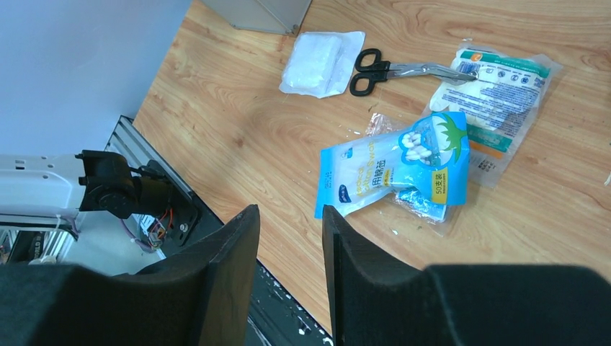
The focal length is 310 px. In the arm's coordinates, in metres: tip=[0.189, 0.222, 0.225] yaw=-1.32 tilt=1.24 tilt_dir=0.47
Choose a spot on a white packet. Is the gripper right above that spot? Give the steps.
White packet: pixel (317, 73)
Going straight down, the gripper lands at: (407, 242)
Error right in the image ≈ -0.088 m
Error up in the image ≈ 0.220 m
Image right, in the arm's axes = (cos(yaw), sin(yaw)) = (cos(-1.32), sin(-1.32)) = (0.248, -0.969)
Image up, in the arm's axes = (-sin(yaw), cos(yaw)) = (0.969, 0.248)
Move = error right × image right + error up × image up = -0.088 × (0.248, -0.969) + 0.220 × (0.969, 0.248) = (0.191, 0.140) m
Goal = tip + move = (0.189, 0.222) + (0.191, 0.140) = (0.380, 0.362) m
Length of the move = √(0.191² + 0.140²) = 0.237 m
Lined up (within 0.02 m)? 0.237 ≥ 0.02, so no
